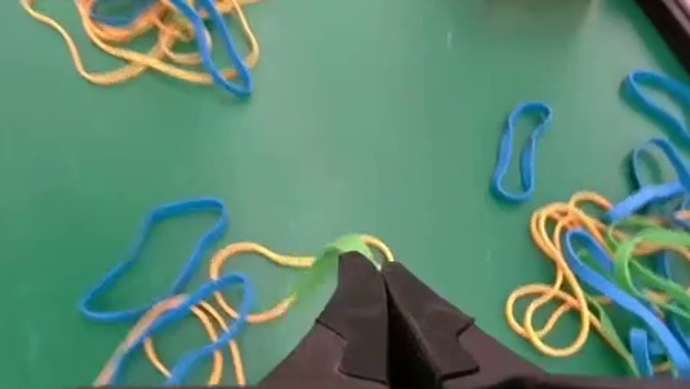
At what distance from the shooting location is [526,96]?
31.8cm

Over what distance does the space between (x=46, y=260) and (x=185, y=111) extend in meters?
0.102

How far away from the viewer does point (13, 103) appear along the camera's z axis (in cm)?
25.3

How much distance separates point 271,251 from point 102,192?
0.282 ft

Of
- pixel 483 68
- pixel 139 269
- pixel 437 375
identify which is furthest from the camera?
pixel 483 68

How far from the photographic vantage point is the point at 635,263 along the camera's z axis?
245mm

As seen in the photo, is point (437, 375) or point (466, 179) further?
point (466, 179)

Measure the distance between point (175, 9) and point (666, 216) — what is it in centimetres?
29.5

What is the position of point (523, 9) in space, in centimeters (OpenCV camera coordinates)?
(13.0, -13.5, 36.7)

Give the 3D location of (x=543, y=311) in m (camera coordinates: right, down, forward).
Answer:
(0.094, 0.055, 0.238)

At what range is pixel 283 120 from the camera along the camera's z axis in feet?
0.905

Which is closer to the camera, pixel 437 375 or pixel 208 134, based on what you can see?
pixel 437 375

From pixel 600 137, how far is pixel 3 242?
32.5cm

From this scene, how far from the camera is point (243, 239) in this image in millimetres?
234

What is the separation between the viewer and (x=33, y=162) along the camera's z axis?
237 mm

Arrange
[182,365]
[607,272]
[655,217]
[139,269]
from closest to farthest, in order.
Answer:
[182,365], [139,269], [607,272], [655,217]

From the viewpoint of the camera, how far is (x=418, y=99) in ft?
0.988

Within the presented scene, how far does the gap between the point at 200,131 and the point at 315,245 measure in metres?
0.089

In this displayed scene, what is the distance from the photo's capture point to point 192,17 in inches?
10.92

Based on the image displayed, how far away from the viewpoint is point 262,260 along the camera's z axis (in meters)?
0.229

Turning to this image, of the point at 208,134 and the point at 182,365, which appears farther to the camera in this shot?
the point at 208,134

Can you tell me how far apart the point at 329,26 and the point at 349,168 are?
11.1cm

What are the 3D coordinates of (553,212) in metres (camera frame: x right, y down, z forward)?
(0.110, 0.010, 0.265)
